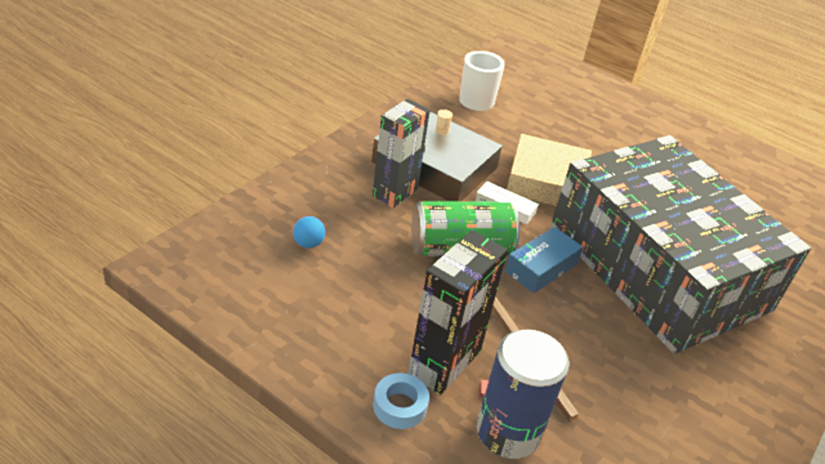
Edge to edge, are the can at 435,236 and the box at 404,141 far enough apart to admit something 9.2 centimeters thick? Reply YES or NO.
NO
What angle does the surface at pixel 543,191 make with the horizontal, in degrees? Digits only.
90
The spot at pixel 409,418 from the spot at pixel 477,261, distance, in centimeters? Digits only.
16.9
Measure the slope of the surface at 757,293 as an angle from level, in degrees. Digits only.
90
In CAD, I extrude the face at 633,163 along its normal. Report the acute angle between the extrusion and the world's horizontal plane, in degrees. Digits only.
90
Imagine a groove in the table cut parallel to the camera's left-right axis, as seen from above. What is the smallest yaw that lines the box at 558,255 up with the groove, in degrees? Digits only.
43
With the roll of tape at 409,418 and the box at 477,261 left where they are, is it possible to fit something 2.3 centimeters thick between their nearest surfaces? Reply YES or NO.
NO
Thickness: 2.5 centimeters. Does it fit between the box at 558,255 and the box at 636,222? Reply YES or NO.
NO
